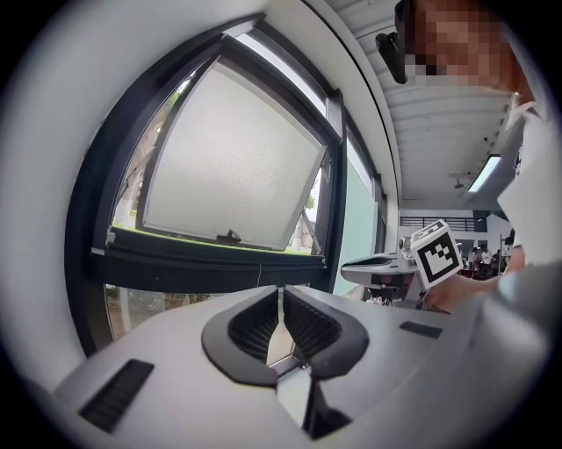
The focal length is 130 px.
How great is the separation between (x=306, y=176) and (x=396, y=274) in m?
0.792

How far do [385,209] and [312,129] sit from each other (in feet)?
9.729

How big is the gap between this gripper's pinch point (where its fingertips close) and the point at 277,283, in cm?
38.3

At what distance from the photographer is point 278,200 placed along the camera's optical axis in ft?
2.565

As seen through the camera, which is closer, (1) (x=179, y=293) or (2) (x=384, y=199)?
(1) (x=179, y=293)

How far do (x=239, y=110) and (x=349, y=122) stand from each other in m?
1.292

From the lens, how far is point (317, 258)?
0.623 metres

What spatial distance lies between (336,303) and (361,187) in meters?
1.618

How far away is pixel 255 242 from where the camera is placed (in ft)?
2.503

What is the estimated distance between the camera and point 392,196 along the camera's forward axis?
99.18 inches

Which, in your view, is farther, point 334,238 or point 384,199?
point 384,199

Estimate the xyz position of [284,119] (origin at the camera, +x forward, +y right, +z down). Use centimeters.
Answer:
(61.2, 3.0, -56.1)

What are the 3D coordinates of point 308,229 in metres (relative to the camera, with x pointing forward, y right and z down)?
(0.802, 0.180, 0.038)

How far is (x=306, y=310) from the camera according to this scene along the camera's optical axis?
0.249ft

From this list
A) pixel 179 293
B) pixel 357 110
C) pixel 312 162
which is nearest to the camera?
pixel 179 293

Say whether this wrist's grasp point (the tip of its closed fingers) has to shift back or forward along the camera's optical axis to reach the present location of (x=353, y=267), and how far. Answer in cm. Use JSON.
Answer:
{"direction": "forward", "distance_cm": 9.8}

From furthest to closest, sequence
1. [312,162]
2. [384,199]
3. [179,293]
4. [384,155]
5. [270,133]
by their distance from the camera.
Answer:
[384,199]
[384,155]
[312,162]
[270,133]
[179,293]

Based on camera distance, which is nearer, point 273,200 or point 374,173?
point 273,200

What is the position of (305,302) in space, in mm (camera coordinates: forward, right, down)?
(79, 17, 52)

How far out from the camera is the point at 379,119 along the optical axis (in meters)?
1.019

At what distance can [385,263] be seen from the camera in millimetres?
190

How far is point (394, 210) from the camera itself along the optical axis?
2.461 metres

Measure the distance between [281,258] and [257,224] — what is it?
342mm

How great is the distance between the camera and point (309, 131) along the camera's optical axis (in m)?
0.710

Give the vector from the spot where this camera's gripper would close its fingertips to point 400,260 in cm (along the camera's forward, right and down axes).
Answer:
(6.0, 19.2, 0.9)

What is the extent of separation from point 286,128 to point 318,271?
779mm

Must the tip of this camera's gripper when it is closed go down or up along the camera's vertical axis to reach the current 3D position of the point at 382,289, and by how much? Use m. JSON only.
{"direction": "down", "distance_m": 0.058}
